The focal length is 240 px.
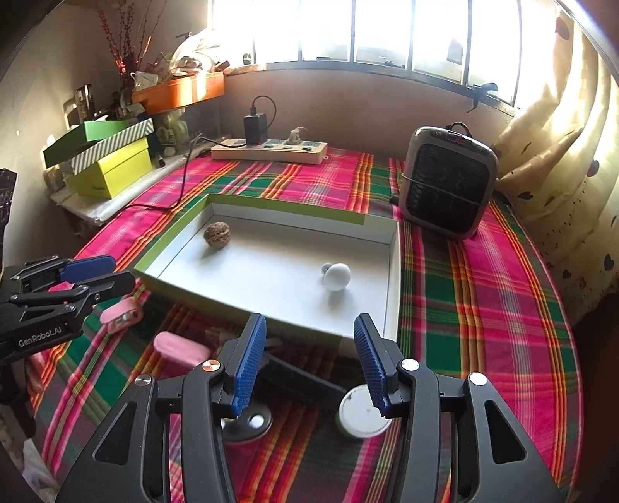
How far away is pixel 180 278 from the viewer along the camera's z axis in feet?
0.742

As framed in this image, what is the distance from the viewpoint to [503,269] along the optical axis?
0.240 m

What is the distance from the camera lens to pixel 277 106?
1.798 feet

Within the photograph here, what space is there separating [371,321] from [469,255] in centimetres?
23.7

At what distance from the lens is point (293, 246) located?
0.261m

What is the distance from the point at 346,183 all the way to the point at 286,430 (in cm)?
35.4

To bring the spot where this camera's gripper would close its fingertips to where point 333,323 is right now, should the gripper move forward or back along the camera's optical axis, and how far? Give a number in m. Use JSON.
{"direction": "forward", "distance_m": 0.065}

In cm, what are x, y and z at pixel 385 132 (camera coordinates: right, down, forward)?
(18.8, -30.9, 49.8)

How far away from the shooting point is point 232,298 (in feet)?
0.695

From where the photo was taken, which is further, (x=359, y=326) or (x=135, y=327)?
(x=135, y=327)

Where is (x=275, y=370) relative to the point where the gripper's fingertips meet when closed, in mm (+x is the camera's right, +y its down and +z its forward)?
(-22, 36, 14)

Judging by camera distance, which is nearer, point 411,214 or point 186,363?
point 186,363

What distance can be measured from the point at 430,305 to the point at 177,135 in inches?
26.29

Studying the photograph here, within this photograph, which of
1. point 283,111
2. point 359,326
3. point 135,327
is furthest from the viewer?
point 283,111

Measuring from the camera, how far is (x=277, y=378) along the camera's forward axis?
0.142m

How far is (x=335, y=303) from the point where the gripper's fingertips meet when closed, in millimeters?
83

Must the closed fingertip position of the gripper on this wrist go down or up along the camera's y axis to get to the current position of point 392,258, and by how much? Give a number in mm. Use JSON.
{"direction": "up", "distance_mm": 38}

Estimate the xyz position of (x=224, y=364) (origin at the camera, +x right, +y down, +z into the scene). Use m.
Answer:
(-0.030, 0.038, 0.077)

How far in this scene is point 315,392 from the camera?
13.4 cm

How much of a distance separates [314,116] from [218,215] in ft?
1.346

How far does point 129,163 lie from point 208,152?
0.206 meters

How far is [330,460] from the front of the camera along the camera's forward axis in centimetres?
11.7

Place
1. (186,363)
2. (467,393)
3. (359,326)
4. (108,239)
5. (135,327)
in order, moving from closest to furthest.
(467,393) → (359,326) → (186,363) → (135,327) → (108,239)

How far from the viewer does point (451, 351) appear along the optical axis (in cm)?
17.0

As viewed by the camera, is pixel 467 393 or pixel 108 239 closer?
pixel 467 393

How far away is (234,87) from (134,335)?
2.236ft

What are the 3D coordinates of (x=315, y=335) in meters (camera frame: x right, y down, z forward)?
(0.005, 0.052, 0.157)
